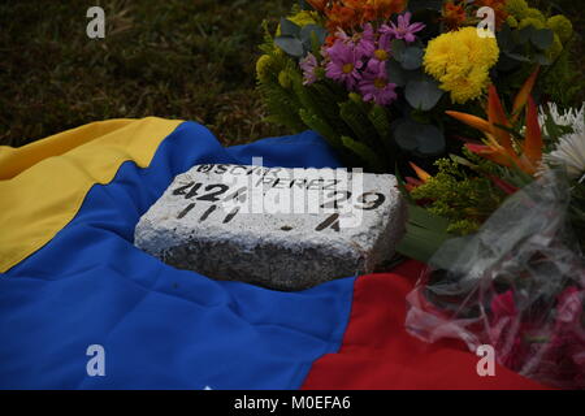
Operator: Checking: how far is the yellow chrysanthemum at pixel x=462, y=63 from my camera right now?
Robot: 1.32 m
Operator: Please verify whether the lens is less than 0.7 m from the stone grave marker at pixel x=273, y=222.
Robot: No
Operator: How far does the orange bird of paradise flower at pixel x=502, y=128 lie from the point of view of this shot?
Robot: 1.17 m
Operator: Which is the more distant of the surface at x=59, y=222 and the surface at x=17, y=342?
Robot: The surface at x=59, y=222
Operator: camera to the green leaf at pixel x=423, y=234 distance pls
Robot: 1.20 m
